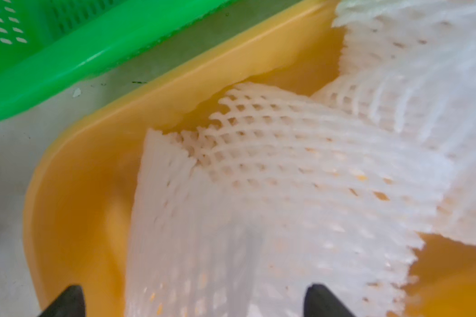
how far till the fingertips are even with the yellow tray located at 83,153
The yellow tray located at 83,153: 2.8 in.
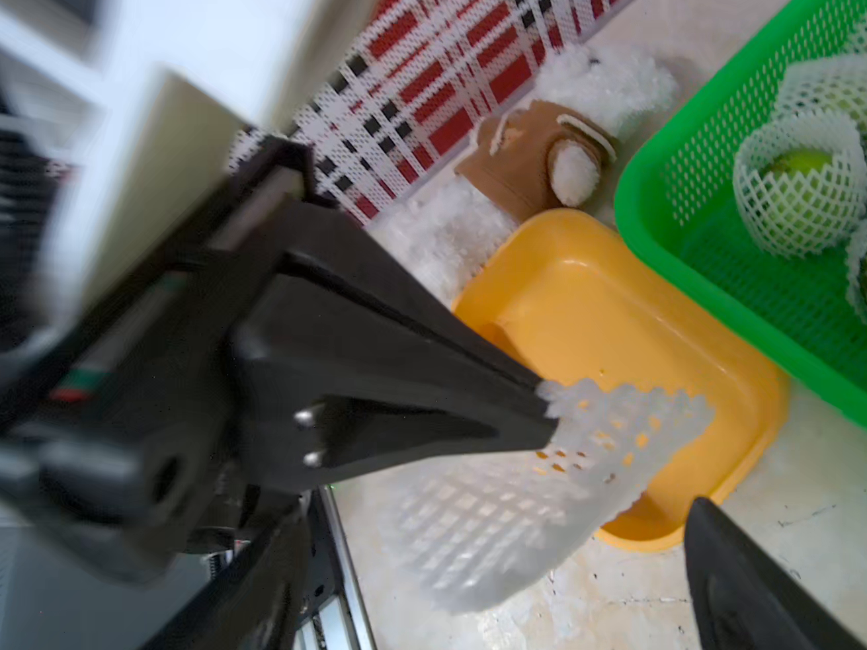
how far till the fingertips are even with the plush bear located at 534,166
The plush bear located at 534,166: 13.6 in.
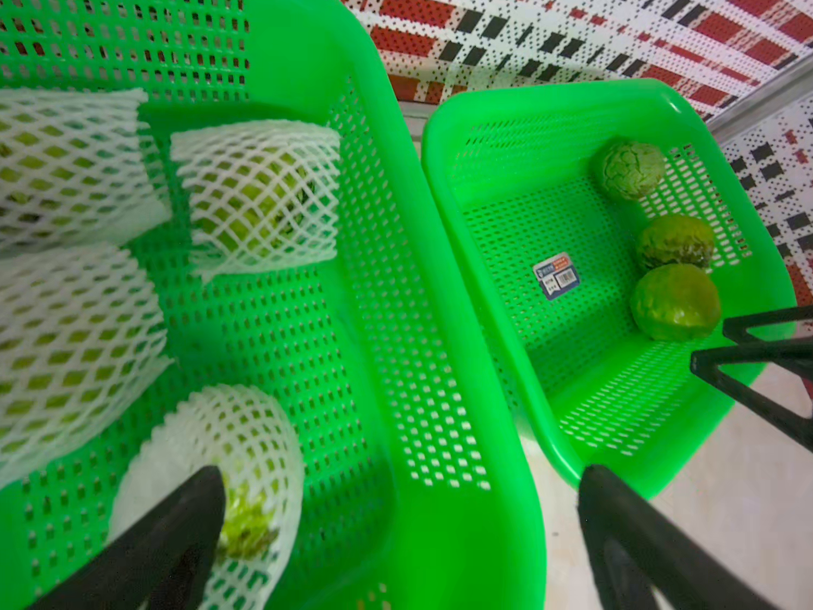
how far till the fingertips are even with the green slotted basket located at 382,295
The green slotted basket located at 382,295: 5.8 in.
